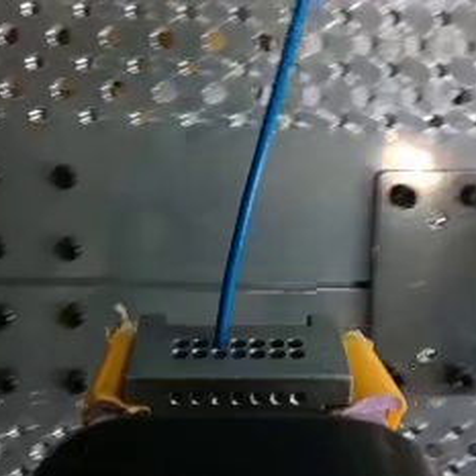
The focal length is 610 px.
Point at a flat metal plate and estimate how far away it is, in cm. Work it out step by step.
Position in the image: (432, 276)
Endpoints: (422, 395), (437, 171)
Size in the image = sqrt((437 - 422)^2 + (395 - 171)^2) = 225 px
Real size: about 9.9 cm
Distance = focal length * real size / size in the image = 610 * 9.9 / 225 = 26.8 cm
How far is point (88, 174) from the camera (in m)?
0.25
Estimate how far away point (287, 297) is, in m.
0.27
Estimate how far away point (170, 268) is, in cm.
26.3
